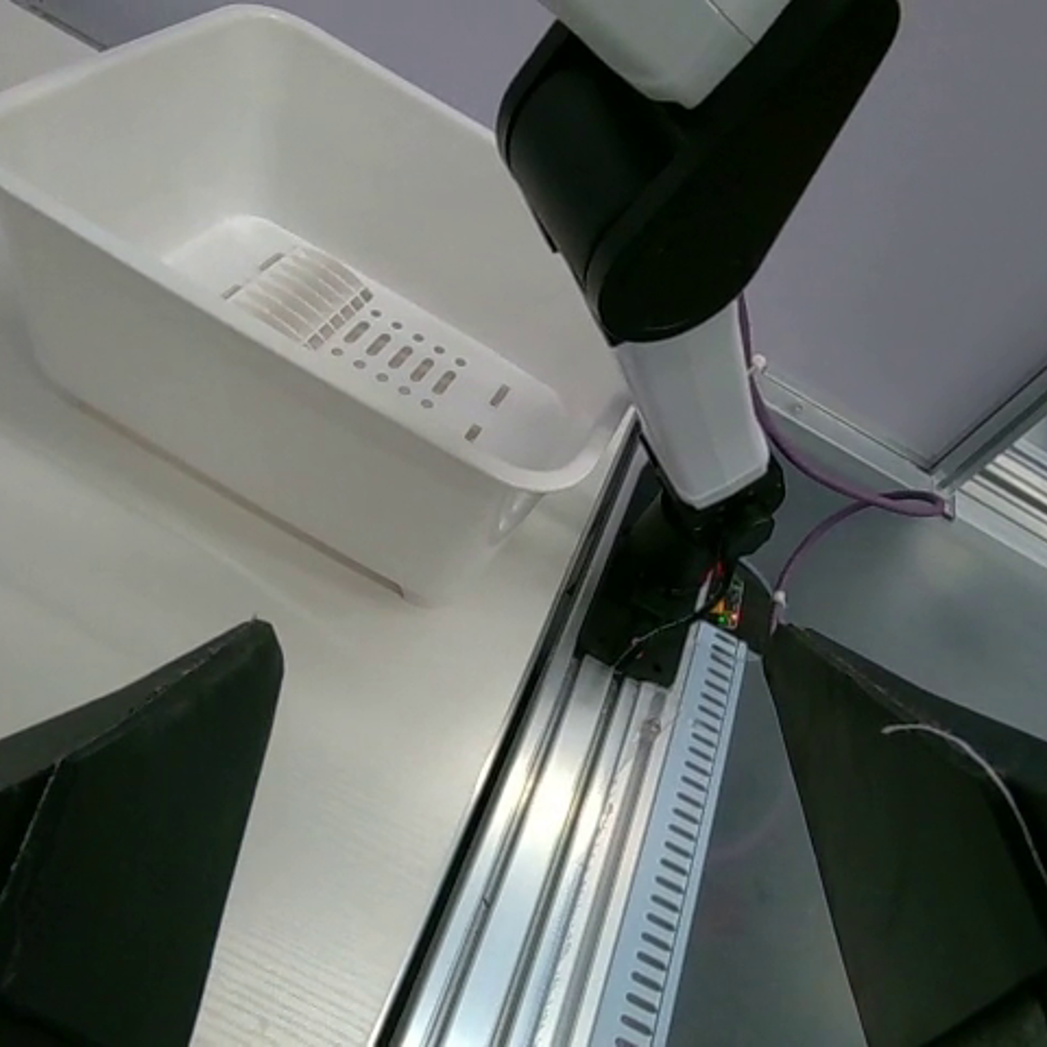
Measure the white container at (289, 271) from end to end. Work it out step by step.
Actual size ≈ 34.1 cm
Edges: (0, 96), (598, 455)
Size in pixels = √((598 − 0)² + (455 − 96)²) = 697 px
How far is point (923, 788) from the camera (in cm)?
9.2
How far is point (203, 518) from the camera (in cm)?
51.2
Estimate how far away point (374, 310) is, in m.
0.641
